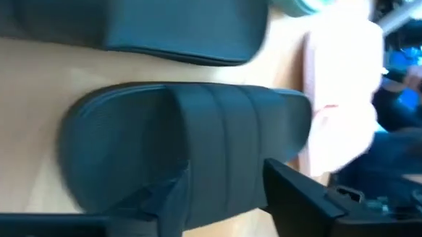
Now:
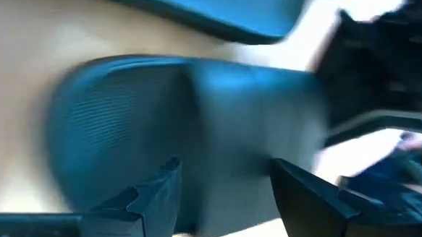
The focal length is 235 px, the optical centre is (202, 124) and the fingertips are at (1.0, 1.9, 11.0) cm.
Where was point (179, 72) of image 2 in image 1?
[163, 95]
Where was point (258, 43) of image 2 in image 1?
[228, 65]
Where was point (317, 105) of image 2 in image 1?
[279, 112]
